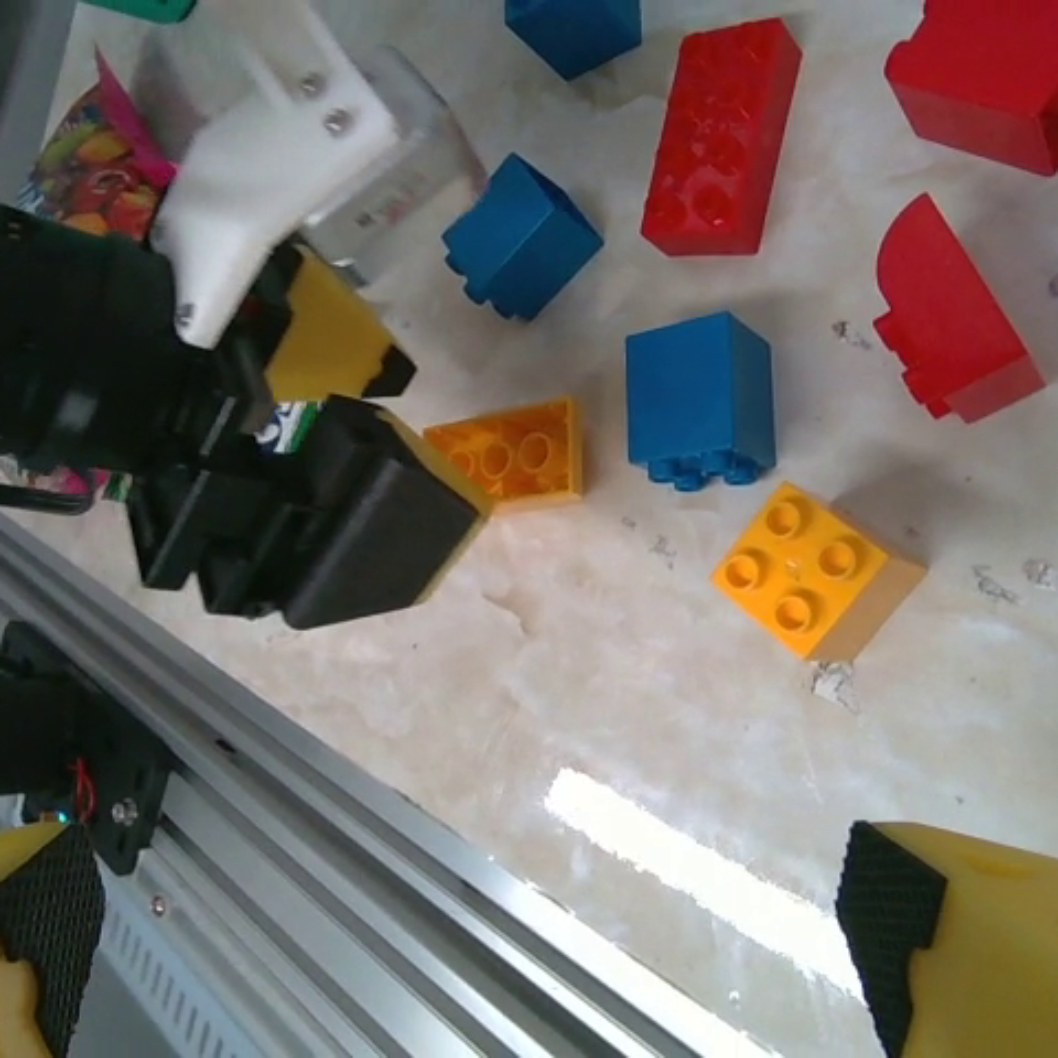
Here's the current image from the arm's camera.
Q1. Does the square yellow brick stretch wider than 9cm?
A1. no

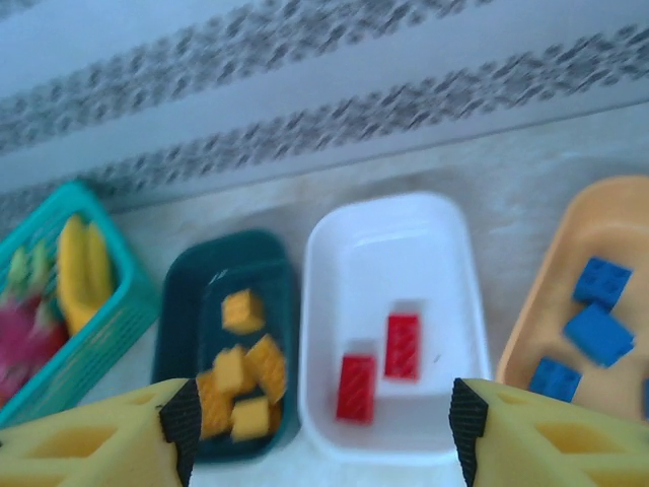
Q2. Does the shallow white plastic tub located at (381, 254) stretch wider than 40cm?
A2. no

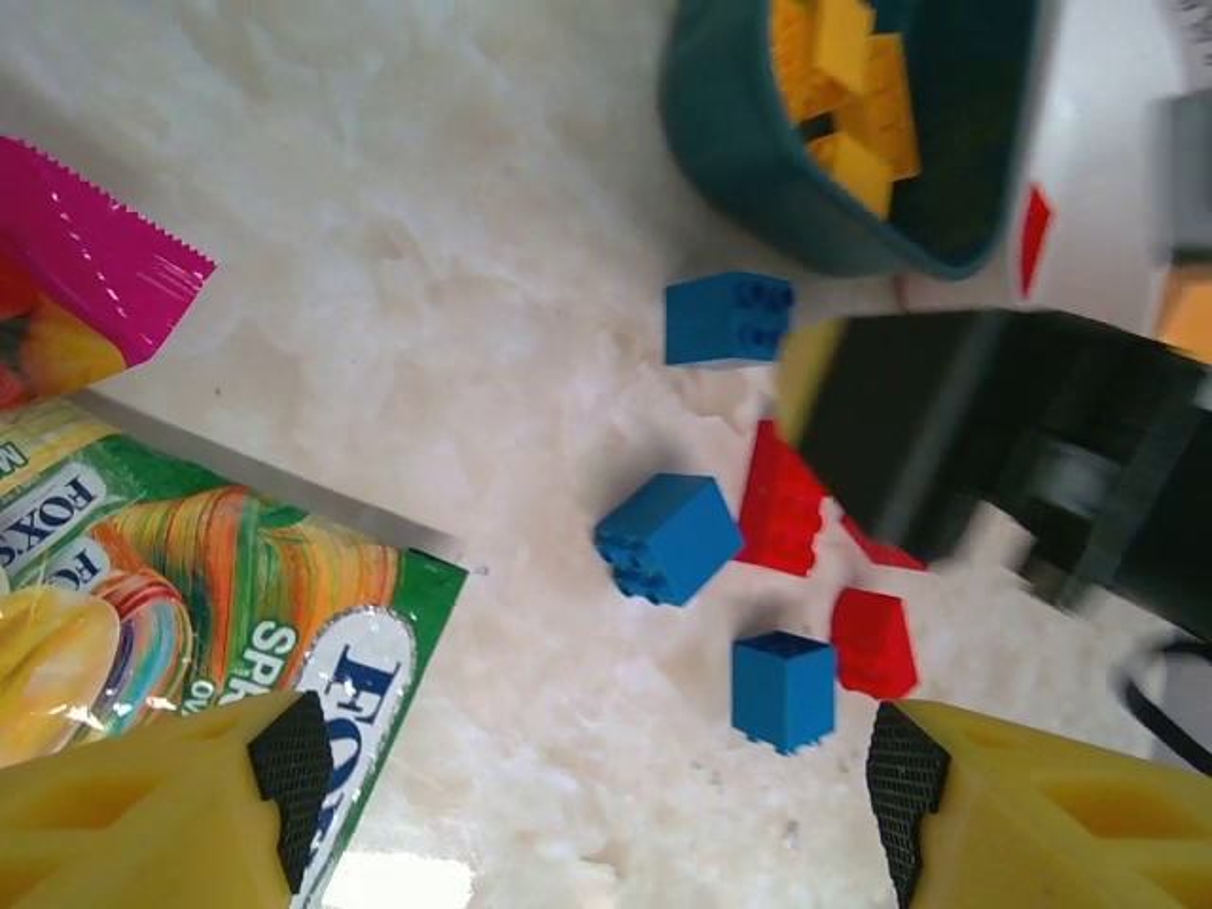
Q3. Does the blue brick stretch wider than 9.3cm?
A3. no

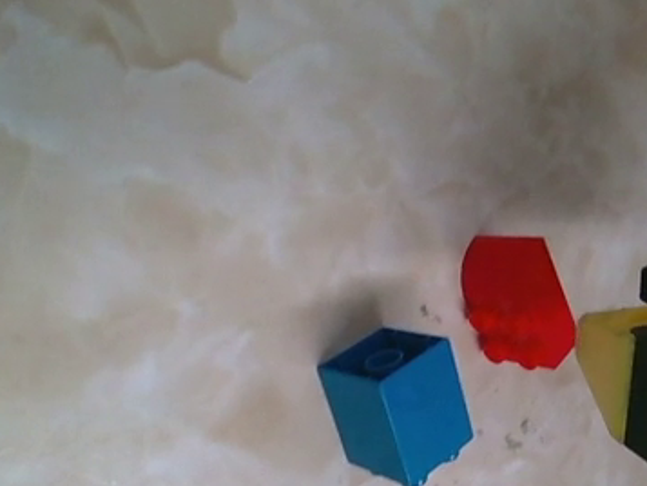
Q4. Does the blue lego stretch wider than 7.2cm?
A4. no

